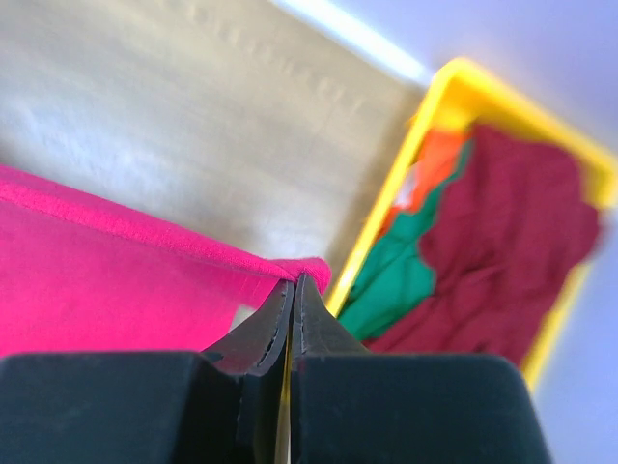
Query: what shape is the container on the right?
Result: it looks rectangular.
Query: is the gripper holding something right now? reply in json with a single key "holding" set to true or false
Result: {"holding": true}
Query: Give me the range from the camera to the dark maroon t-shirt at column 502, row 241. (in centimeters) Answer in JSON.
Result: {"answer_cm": 36.9}
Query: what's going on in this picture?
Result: a dark gripper is pinching the edge of a bright pink cloth next to a yellow bin with maroon, green and orange fabric in it.
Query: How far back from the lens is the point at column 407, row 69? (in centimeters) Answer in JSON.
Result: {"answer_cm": 44.0}
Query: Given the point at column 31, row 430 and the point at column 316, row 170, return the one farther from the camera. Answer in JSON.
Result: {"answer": "point at column 316, row 170"}
